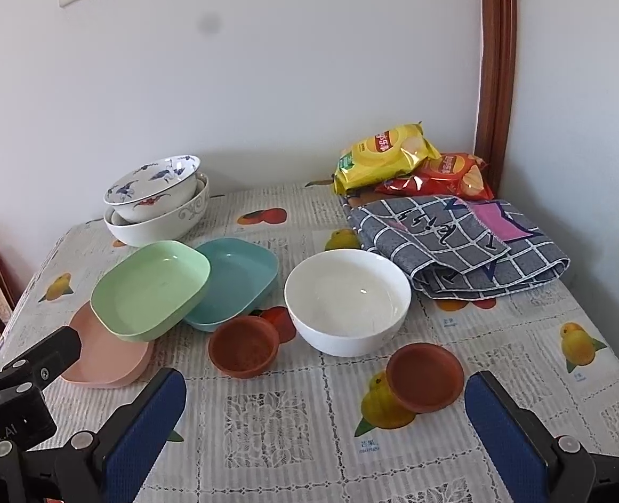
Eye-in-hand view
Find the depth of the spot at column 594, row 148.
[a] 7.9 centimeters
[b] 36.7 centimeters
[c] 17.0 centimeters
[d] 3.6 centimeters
b
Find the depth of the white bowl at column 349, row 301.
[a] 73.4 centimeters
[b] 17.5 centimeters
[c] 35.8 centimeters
c
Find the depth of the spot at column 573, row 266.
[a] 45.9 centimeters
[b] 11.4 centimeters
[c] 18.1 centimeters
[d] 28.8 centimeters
a
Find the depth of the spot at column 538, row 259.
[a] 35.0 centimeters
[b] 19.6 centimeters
a
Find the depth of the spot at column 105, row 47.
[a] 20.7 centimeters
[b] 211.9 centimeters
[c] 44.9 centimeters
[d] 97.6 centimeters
c
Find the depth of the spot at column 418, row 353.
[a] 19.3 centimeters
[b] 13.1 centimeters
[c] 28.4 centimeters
c
